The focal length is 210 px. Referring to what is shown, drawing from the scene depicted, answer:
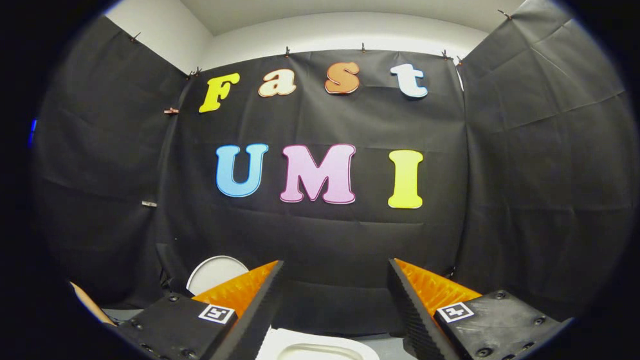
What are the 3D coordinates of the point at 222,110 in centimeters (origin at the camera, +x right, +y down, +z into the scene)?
(-64.5, -51.0, 119.6)

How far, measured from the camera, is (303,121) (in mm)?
1073

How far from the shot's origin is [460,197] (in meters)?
0.839

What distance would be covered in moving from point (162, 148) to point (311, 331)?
1644mm

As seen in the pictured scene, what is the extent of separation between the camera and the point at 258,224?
39.36 inches

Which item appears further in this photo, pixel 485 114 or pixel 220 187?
pixel 220 187

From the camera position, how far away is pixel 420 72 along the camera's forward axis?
100.5 centimetres

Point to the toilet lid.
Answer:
(213,272)

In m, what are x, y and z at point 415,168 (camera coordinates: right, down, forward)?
(0.441, -0.063, 0.909)

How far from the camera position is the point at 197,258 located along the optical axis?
1.050m

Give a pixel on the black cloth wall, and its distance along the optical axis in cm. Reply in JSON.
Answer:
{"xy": [321, 239], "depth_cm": 92.6}

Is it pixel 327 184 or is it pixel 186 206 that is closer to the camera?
pixel 327 184

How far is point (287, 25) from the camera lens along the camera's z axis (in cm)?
145.5

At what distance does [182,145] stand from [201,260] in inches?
33.66

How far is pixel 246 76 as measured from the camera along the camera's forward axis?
48.73 inches

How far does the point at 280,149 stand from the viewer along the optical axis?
3.466 feet

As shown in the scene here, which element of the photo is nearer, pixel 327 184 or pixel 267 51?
pixel 327 184

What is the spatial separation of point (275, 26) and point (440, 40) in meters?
1.526

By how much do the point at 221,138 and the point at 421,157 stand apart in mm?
1108
